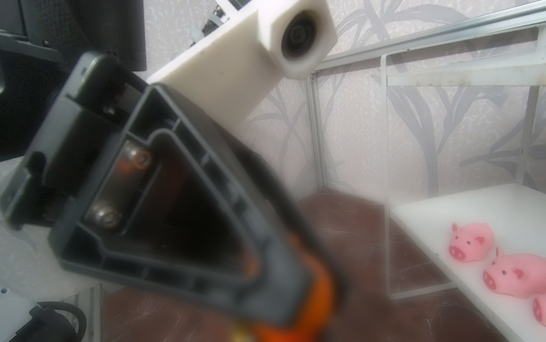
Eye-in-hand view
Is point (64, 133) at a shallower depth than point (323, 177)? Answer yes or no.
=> yes
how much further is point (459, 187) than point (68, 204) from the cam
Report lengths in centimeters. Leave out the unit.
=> 48.8
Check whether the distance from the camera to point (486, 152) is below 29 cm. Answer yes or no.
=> no
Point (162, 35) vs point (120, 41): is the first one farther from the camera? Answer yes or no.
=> yes
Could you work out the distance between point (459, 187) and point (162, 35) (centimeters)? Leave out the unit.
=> 78.5
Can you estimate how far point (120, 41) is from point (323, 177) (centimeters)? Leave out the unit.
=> 85.5
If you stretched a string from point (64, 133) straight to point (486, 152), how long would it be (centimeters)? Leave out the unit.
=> 67.9
